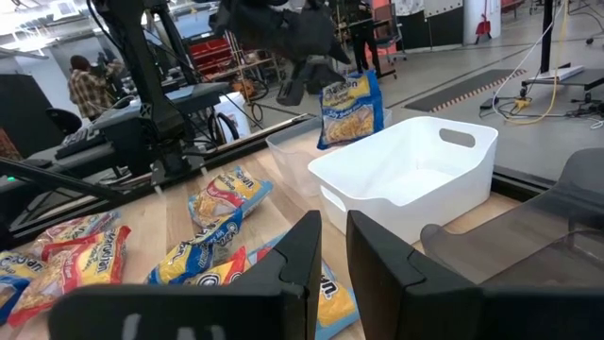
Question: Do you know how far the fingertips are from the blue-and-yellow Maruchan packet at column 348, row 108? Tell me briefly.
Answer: The blue-and-yellow Maruchan packet at column 348, row 108 sits 0.449 meters from the gripper's fingertips.

